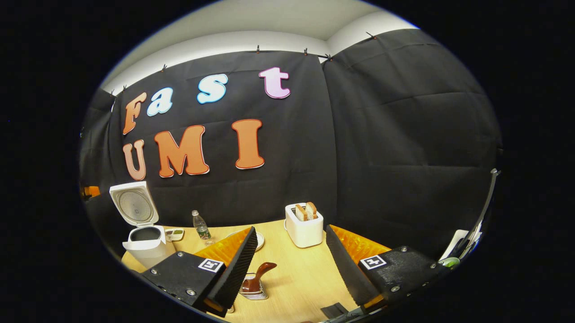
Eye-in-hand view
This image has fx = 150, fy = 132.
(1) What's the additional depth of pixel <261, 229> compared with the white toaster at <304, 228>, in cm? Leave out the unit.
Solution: 21.2
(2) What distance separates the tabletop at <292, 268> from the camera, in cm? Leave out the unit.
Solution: 37.3
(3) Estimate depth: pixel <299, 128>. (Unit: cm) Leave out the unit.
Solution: 83.2
